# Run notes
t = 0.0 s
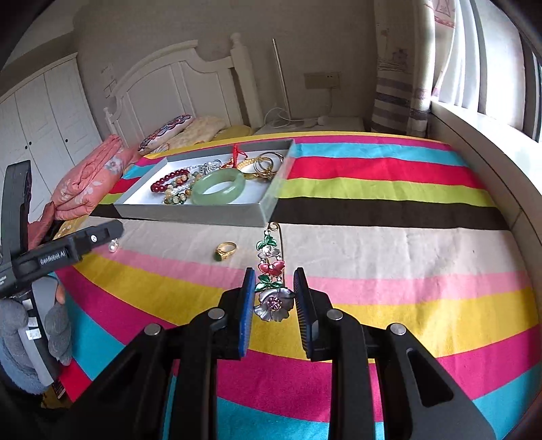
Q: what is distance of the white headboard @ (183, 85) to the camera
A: Close to 39.6 inches.
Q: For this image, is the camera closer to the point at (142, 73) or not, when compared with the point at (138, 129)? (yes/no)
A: yes
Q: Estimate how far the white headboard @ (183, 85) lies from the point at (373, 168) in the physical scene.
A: Around 50.7 inches, point to point.
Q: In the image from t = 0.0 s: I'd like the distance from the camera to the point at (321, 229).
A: The camera is 8.0 inches from the point at (321, 229).
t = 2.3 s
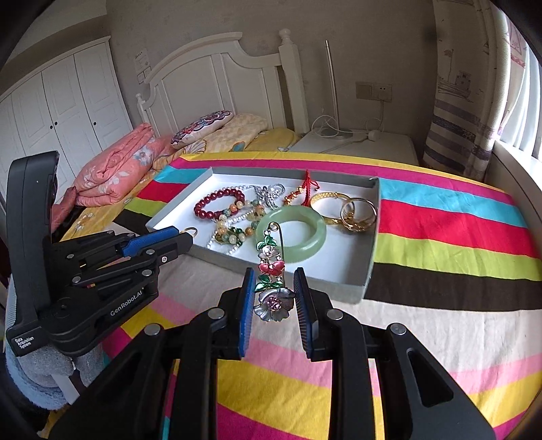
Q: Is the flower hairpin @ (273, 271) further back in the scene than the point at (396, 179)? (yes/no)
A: no
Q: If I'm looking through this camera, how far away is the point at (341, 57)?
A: About 27.6 inches.
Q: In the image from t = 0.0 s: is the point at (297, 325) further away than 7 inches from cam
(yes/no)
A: no
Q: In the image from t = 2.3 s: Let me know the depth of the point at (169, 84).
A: Around 45.8 inches.
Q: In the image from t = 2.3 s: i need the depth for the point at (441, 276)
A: 6.2 inches or so.
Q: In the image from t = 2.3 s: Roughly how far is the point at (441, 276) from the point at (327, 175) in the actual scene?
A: Around 7.9 inches, point to point.
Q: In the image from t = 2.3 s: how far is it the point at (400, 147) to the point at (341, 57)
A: Just about 19.8 inches.
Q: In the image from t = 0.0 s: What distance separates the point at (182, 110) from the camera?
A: I'd estimate 45.1 inches.
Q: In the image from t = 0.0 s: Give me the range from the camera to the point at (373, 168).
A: I'd say 10.6 inches.
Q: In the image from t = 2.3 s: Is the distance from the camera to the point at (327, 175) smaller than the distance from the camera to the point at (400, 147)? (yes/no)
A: yes
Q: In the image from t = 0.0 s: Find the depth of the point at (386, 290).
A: The depth is 5.6 inches.
